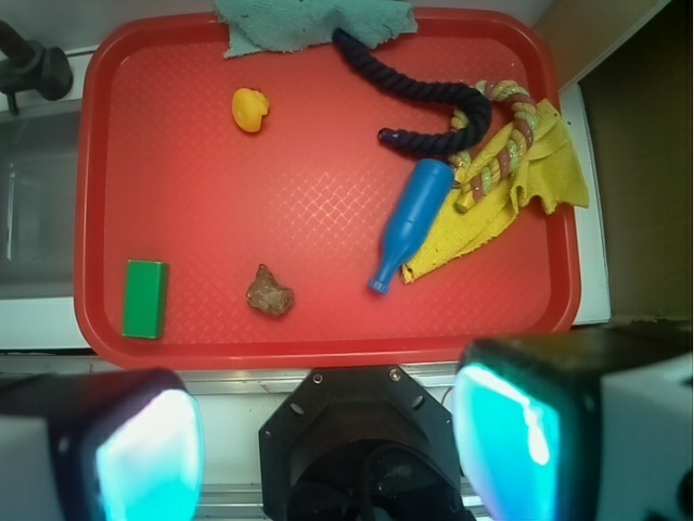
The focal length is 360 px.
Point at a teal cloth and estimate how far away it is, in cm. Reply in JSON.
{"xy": [313, 23], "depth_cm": 28.4}
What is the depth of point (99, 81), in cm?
29.6
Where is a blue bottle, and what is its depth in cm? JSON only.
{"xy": [410, 223], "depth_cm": 27.8}
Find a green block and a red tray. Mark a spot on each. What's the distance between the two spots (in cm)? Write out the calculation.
Green block: at (144, 297), depth ~ 27.7 cm
Red tray: at (194, 194), depth ~ 29.7 cm
Offset across the image ~ 9.1 cm
Depth offset = 29.7 - 27.7 = 2.0 cm
Straight-line distance = sqrt(offset across the image**2 + depth offset**2) = sqrt(9.1**2 + 2.0**2) = 9.3 cm
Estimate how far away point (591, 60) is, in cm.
26.5
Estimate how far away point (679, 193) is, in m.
0.233
